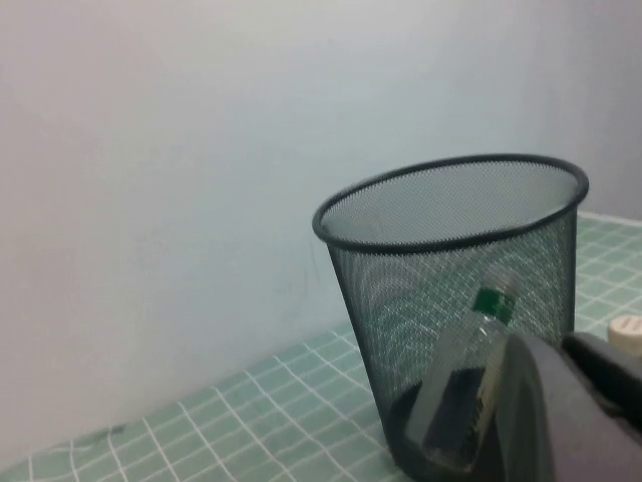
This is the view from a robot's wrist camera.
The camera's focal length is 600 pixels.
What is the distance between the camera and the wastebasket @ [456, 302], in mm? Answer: 490
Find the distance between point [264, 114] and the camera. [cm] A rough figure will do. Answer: 76
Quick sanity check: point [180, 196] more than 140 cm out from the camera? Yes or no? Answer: no
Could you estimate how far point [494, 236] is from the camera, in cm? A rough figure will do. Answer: 42
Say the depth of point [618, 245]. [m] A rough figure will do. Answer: 0.86
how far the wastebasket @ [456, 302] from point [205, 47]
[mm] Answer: 423
